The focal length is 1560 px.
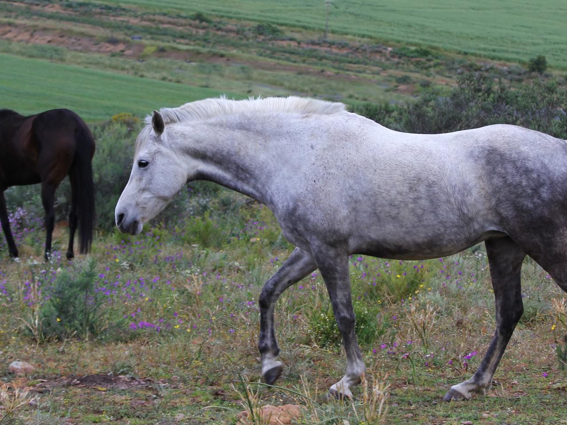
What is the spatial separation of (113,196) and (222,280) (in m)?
7.96

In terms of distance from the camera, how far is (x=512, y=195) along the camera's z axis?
8.96 meters

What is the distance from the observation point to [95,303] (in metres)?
12.5

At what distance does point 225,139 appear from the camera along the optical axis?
10299 mm

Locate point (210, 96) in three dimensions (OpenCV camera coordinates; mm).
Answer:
(-2454, -3930, 52674)

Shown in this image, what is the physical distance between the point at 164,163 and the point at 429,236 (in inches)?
78.8

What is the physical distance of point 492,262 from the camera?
995cm

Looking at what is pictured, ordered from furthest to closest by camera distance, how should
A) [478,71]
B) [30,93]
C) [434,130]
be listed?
[30,93] → [478,71] → [434,130]

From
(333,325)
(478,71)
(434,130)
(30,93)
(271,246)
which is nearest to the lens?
(333,325)

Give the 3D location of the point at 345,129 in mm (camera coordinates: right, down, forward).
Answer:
(391, -526, 9844)

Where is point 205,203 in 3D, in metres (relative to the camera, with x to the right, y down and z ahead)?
(-1.11, -0.13, 22.07)

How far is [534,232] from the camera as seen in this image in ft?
29.2

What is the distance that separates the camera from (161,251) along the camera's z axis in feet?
58.2

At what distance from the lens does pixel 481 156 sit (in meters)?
9.17

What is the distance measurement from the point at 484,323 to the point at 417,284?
147cm

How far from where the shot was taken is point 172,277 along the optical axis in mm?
15456

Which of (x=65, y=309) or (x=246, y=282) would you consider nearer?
(x=65, y=309)

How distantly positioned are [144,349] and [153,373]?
2.99 ft

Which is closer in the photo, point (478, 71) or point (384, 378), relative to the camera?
point (384, 378)

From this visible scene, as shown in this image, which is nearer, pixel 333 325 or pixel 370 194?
pixel 370 194

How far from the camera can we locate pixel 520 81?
42161 mm

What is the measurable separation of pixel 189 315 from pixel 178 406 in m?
3.63

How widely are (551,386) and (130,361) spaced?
297 cm
